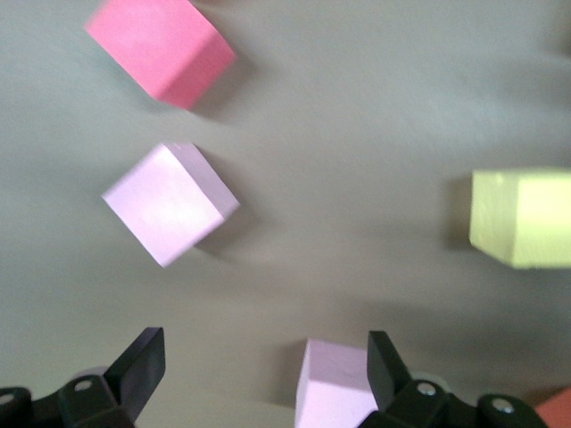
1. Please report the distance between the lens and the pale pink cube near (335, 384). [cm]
25.5 cm
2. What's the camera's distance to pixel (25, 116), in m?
0.287 m
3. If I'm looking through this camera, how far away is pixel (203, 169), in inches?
10.4 in
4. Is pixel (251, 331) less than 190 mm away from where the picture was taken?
no
